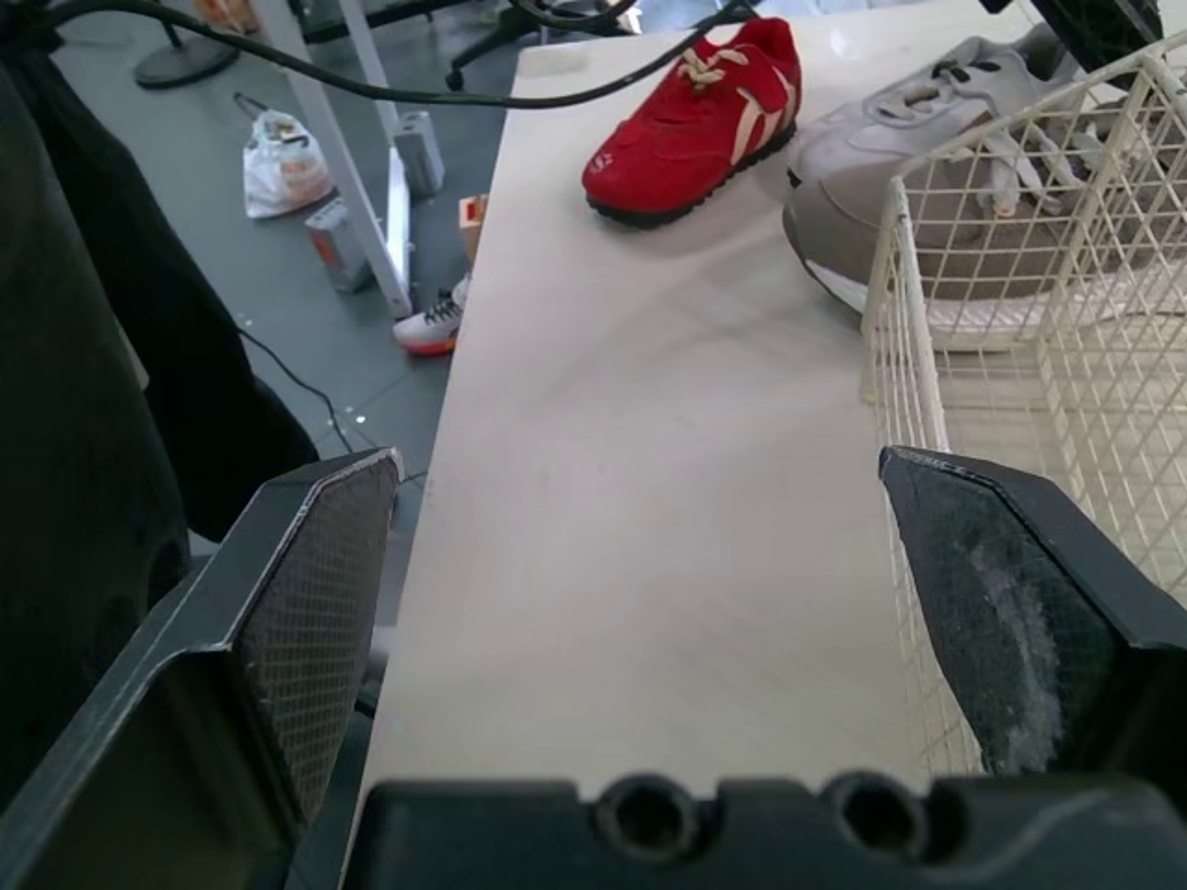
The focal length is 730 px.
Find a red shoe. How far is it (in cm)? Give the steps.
Location: (718, 112)
Edge pixels: (588, 201), (796, 55)
Span in pixels = √((796 − 588)² + (201 − 55)²) = 254 px
Actual span ≈ 15.2 cm
Depth = focal length × actual span / span in pixels = 730 × 15.2 / 254 = 43.7 cm
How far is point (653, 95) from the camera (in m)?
0.437
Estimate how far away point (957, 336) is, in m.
0.305
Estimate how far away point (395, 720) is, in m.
0.262
